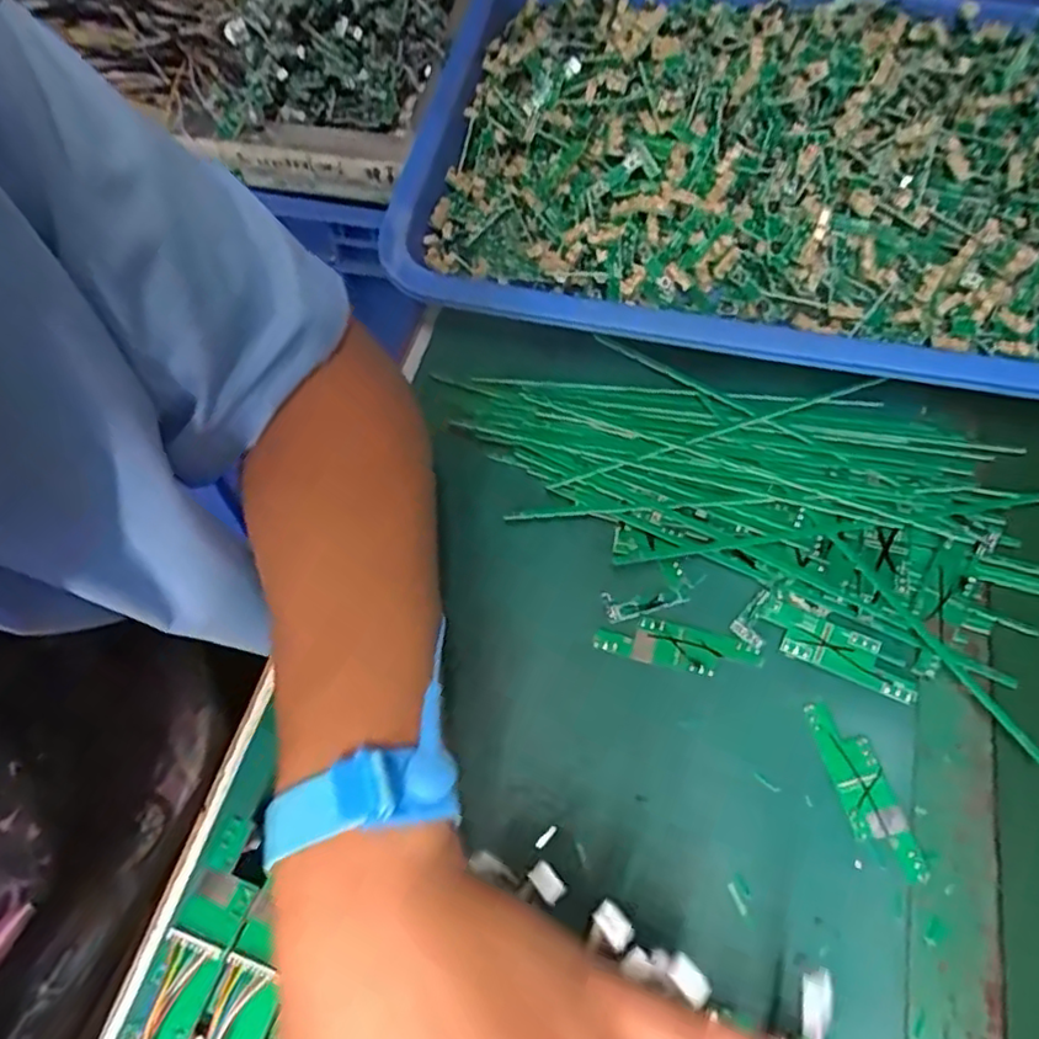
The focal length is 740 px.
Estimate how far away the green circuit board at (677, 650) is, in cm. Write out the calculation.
Edges: (598, 630), (758, 663)
Physical size ≈ 8.3 cm
Size in pixels = sqrt((758 - 598)^2 + (663 - 630)^2) = 163 px
Distance from the camera = focal length * physical size / size in pixels = 740 * 8.3 / 163 = 37.7 cm
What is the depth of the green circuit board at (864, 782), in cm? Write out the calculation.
Edges: (829, 712), (907, 880)
Physical size ≈ 8.4 cm
Size in pixels = sqrt((907 - 829)^2 + (880 - 712)^2) = 185 px
Distance from the camera = focal length * physical size / size in pixels = 740 * 8.4 / 185 = 33.6 cm
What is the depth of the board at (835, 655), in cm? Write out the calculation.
Edges: (754, 611), (917, 691)
Physical size ≈ 9.0 cm
Size in pixels = sqrt((917 - 754)^2 + (691 - 611)^2) = 182 px
Distance from the camera = focal length * physical size / size in pixels = 740 * 9.0 / 182 = 36.6 cm
